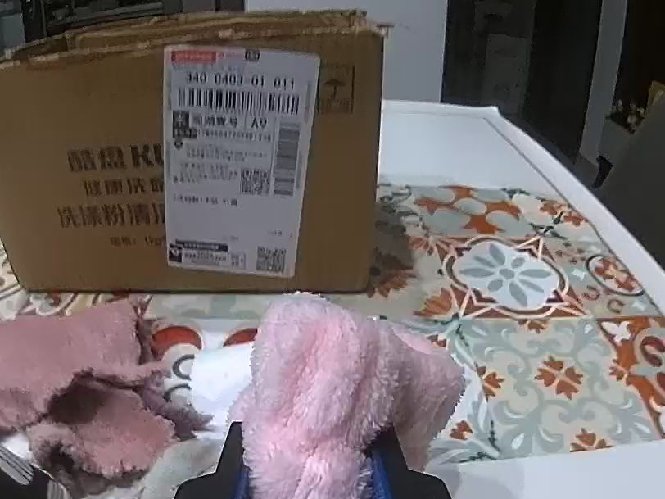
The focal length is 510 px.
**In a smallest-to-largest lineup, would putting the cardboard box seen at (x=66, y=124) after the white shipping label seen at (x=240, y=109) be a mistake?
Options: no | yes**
no

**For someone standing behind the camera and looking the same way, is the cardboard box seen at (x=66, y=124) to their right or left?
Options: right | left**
left

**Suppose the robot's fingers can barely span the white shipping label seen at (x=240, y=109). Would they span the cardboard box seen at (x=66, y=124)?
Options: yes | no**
no

